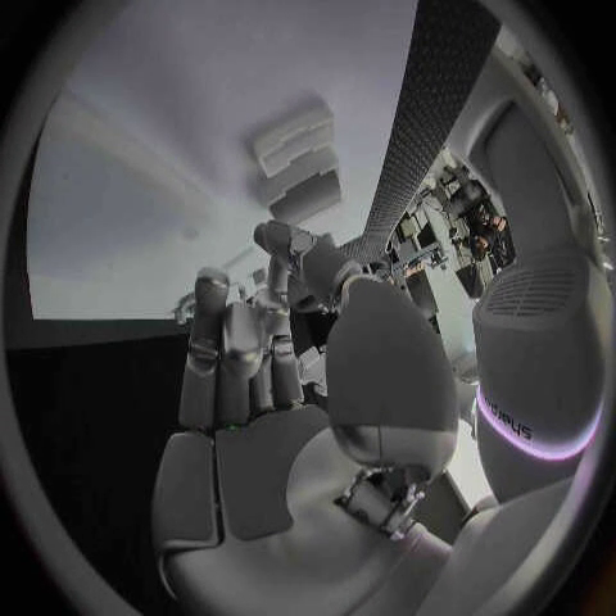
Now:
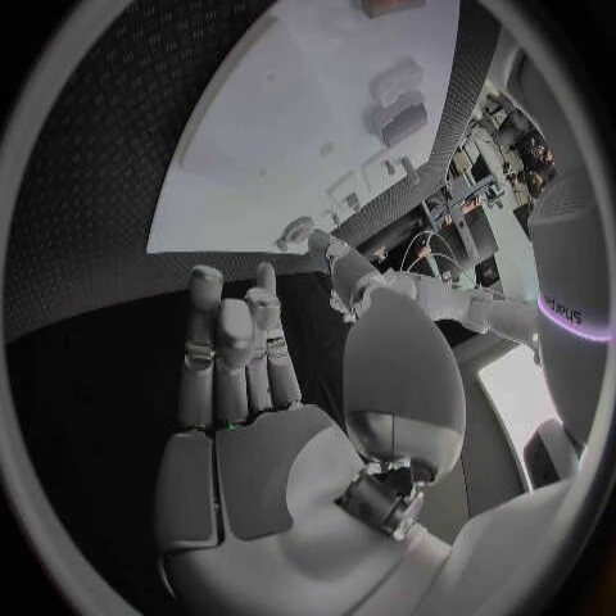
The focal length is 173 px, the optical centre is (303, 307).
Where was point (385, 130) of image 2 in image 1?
[274, 209]
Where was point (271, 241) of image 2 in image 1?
[168, 310]
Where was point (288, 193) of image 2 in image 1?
[164, 273]
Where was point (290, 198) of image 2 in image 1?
[171, 277]
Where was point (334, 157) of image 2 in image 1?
[215, 236]
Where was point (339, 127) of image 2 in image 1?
[207, 204]
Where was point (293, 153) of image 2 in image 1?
[151, 237]
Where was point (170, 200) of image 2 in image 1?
out of view
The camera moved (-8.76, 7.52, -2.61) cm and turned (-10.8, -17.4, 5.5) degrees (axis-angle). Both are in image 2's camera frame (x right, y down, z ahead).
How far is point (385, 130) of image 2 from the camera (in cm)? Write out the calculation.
In image 1: (274, 209)
Lens distortion: too large to triangulate
Depth ≈ 14.7 cm
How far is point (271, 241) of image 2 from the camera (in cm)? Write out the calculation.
In image 1: (168, 310)
Lens distortion: too large to triangulate
Depth ≈ 31.7 cm
